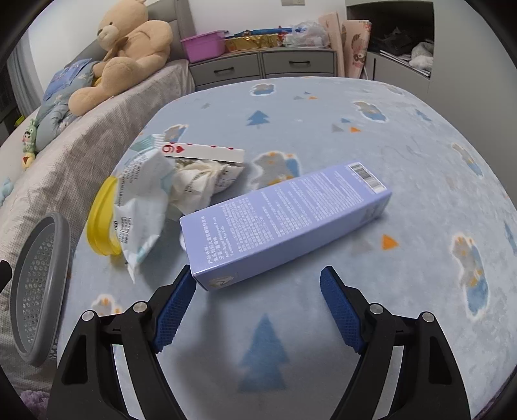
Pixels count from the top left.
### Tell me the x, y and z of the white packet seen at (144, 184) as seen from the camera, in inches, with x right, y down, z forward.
(-3.2, -0.9, 4.8)

